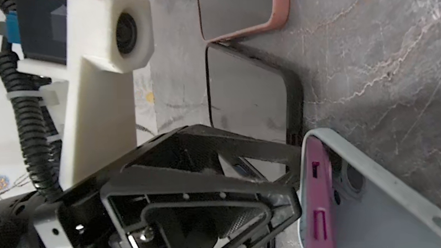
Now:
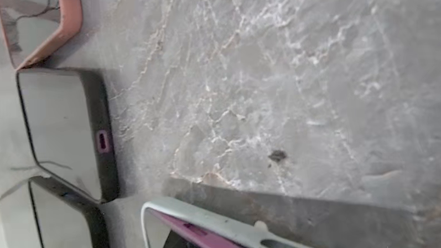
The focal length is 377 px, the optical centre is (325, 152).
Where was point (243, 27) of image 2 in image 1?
out of view
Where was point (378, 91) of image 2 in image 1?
out of view
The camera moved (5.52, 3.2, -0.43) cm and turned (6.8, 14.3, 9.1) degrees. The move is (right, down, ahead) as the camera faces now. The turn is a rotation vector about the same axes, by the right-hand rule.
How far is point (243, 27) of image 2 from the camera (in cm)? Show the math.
In image 1: out of view, so can't triangulate
Estimated depth ≈ 12.3 cm
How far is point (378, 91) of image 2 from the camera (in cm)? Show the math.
In image 1: out of view, so can't triangulate
Estimated depth ≈ 9.3 cm
